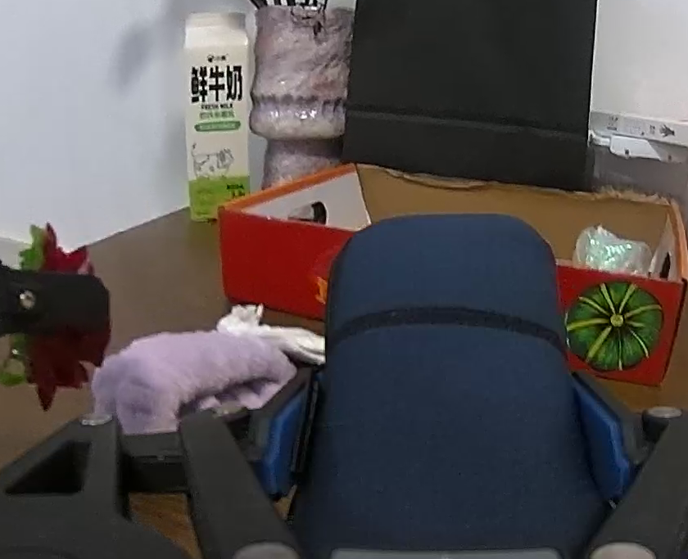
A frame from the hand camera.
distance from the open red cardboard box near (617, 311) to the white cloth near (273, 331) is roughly 19.5 cm
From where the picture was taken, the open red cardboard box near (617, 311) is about 32.7 cm away.
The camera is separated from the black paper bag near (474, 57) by 55.7 cm.
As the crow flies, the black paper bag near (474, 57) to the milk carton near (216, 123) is 28.7 cm.
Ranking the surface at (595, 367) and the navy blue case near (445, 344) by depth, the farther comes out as the surface at (595, 367).
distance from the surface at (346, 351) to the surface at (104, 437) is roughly 6.1 cm
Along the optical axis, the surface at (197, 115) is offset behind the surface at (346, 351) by 50.8 cm.
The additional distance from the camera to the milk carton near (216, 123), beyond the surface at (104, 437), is 56.3 cm.
